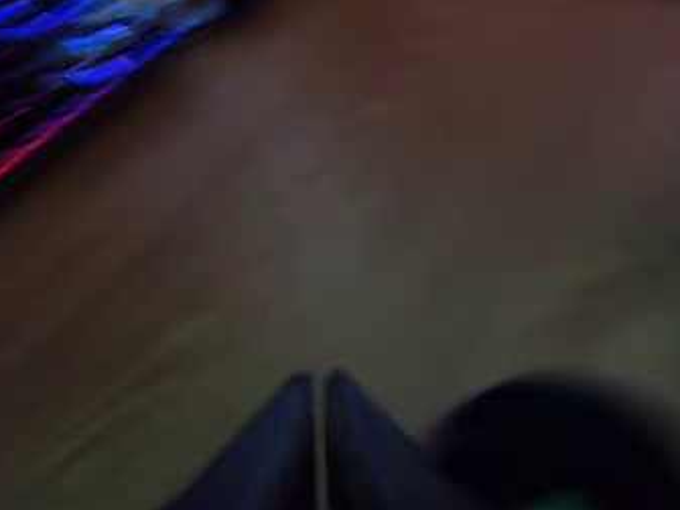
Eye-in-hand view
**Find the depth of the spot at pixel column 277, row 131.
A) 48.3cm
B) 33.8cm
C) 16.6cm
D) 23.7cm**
A

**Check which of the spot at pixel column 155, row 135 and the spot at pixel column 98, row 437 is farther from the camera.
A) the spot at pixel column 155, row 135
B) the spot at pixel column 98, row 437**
A

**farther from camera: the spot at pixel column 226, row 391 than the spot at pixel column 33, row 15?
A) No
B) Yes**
A

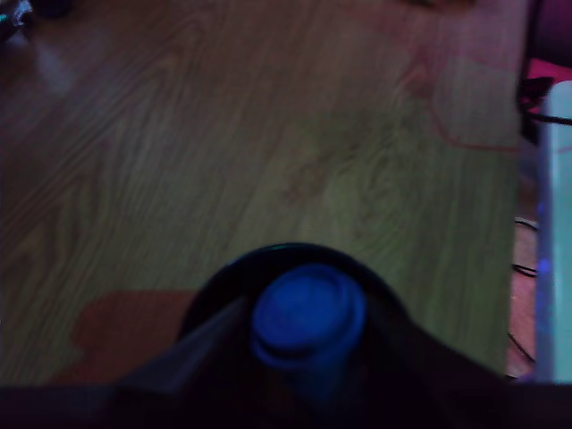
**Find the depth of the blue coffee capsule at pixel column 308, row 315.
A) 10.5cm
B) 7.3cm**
A

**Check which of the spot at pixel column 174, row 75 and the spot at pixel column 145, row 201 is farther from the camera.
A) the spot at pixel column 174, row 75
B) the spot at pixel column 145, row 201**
A

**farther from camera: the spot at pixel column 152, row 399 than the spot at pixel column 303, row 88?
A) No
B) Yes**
A

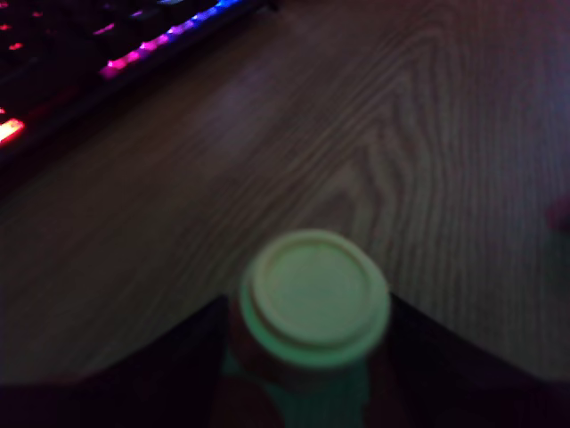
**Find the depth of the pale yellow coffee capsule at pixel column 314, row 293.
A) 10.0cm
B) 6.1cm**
A

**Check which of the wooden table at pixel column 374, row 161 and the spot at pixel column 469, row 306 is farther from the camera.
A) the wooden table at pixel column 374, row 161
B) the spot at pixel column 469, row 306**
A

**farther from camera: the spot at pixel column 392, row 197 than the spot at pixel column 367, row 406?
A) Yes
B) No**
A

